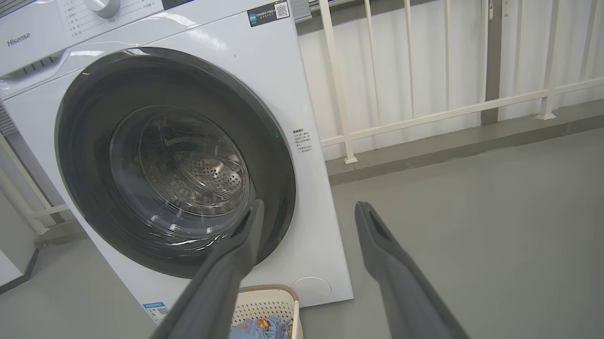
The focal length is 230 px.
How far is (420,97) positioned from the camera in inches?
47.98

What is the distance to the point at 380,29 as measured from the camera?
1104 millimetres

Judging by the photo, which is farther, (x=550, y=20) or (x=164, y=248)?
(x=550, y=20)

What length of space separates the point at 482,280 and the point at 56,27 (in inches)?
40.57

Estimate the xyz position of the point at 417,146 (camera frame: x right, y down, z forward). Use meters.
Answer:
(0.652, -0.120, 1.299)

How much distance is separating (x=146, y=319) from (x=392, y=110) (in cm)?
137.2

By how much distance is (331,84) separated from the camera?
1.187 metres

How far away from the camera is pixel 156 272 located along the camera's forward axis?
0.548 metres

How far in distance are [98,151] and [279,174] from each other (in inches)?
14.08

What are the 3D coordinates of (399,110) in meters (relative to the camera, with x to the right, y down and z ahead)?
(0.530, -0.309, 1.253)

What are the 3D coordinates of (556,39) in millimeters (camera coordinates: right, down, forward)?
(1201, -606, 1013)

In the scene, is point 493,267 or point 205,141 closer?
point 205,141

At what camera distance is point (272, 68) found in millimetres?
389

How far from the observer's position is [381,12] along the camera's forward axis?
1.079 meters

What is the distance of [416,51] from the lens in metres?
1.135

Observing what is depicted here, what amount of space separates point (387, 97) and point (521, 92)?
71.1cm

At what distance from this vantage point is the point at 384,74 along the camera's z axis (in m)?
1.181

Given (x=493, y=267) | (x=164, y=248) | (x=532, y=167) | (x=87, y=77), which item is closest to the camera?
(x=87, y=77)

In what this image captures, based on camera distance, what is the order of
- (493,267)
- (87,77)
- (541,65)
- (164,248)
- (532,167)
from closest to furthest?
(87,77)
(164,248)
(493,267)
(532,167)
(541,65)

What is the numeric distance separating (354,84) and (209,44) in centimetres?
95.4

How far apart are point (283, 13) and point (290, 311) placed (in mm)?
609

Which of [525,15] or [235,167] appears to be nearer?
[235,167]

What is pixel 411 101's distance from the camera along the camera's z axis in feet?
3.920
